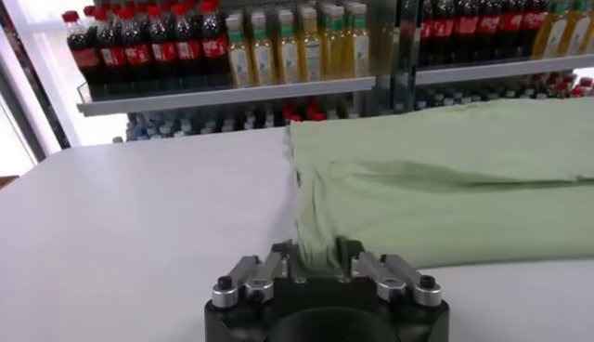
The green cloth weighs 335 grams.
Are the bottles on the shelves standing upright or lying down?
The bottles on the shelves are standing upright.
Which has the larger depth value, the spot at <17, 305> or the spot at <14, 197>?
spot at <14, 197>
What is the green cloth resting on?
The green cloth is resting on a white table.
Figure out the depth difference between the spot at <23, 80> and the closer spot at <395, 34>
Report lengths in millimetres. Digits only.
662
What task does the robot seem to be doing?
Handling or folding a piece of fabric.
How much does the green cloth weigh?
335 grams
